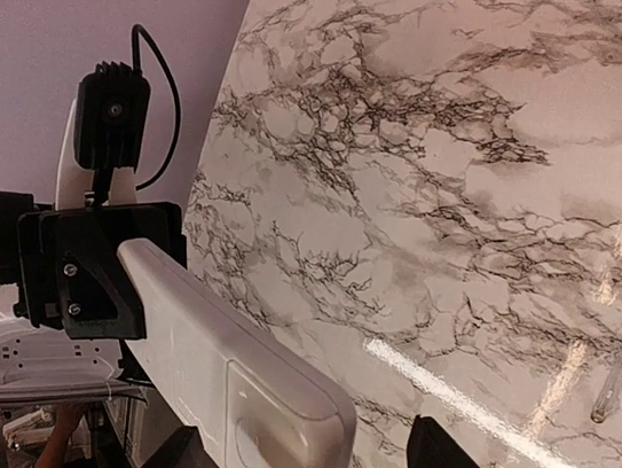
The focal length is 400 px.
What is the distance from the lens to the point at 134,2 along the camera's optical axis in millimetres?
556

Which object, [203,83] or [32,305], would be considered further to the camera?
[203,83]

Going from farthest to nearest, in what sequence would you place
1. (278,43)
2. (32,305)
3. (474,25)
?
(278,43)
(474,25)
(32,305)

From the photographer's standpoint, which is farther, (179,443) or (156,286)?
(156,286)

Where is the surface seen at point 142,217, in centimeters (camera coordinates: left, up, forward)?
(9.0, 0.9, 19.8)

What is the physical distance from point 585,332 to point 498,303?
7.9 centimetres

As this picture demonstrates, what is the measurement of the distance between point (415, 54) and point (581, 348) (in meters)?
0.318

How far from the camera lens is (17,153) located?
1.700 ft

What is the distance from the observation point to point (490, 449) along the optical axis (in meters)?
0.286

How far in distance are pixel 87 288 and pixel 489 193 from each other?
12.09 inches

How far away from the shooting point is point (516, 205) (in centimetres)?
29.8

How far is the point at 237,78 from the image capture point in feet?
2.008

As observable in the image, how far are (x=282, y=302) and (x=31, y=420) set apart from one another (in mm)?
1215

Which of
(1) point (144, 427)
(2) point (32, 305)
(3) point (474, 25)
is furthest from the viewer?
(1) point (144, 427)

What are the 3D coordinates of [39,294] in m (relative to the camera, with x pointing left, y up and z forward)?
(0.150, -0.033, 0.181)

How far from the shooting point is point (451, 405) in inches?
12.58

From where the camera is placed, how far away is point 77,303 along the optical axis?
6.88 inches

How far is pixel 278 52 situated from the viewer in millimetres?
540

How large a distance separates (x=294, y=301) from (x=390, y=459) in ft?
0.708

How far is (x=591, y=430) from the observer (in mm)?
228

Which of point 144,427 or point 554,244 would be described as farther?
point 144,427

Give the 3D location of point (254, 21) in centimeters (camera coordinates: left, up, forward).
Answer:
(9.2, 35.7, 59.5)

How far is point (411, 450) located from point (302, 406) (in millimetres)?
36
